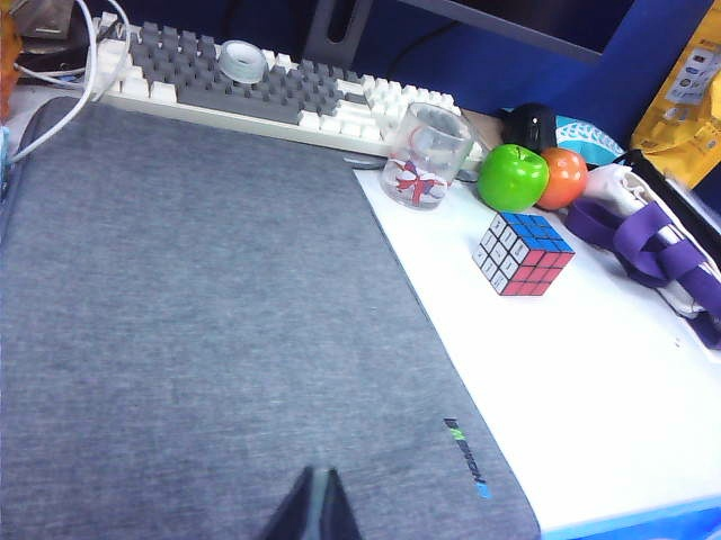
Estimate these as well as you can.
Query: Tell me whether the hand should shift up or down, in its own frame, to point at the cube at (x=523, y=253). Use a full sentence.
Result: In the tool frame, the vertical direction toward the cube at (x=523, y=253) is down.
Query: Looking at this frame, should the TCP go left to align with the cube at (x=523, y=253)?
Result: nope
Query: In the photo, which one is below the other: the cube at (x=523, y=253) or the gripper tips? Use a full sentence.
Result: The gripper tips appear below the cube at (x=523, y=253) in the photo.
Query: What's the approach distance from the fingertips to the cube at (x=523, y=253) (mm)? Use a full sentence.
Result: In the gripper's forward direction, the gap from the tips to the cube at (x=523, y=253) measures 343mm.
